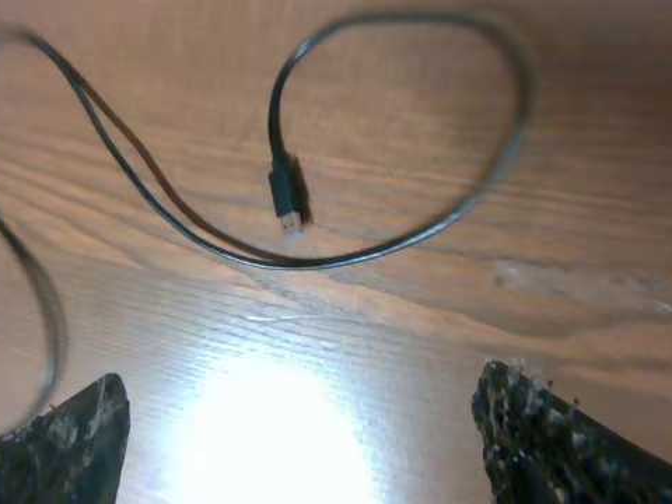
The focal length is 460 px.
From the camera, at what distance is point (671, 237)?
9.26 inches

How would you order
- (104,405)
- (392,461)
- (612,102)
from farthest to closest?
1. (392,461)
2. (612,102)
3. (104,405)

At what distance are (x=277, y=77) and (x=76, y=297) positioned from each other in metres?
0.195

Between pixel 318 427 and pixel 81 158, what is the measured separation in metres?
0.228

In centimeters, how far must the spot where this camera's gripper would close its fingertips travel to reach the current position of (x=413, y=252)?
17.1

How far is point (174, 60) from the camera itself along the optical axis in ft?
0.890

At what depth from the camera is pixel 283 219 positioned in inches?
10.19

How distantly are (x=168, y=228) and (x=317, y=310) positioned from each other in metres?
0.106

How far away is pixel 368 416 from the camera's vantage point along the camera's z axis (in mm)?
262

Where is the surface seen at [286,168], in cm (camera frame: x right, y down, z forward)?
(-2.9, -4.8, 25.9)

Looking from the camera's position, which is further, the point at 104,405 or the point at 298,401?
the point at 298,401

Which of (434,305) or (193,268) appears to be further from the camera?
(193,268)

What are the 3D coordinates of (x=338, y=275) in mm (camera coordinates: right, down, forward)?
(1, 13, 261)

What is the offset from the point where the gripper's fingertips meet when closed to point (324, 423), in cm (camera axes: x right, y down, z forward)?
(0.2, 6.6, 17.1)

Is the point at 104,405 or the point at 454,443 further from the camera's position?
the point at 454,443

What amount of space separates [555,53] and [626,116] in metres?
0.047

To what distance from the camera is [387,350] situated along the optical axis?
0.259 metres

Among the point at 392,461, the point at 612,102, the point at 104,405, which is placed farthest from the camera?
the point at 392,461

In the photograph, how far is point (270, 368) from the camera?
0.885 feet

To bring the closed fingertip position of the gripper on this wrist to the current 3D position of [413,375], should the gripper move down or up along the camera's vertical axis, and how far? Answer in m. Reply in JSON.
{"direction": "down", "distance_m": 0.034}

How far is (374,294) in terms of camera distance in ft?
0.847

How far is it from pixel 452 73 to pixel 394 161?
0.055m

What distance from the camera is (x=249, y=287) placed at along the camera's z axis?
27.0 centimetres

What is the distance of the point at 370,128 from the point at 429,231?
66 mm

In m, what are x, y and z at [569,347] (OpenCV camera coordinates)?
(0.118, 0.049, 0.244)

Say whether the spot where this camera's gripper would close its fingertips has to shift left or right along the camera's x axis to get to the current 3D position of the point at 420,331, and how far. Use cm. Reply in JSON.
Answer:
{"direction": "right", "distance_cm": 5.5}

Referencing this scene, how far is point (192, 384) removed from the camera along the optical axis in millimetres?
278
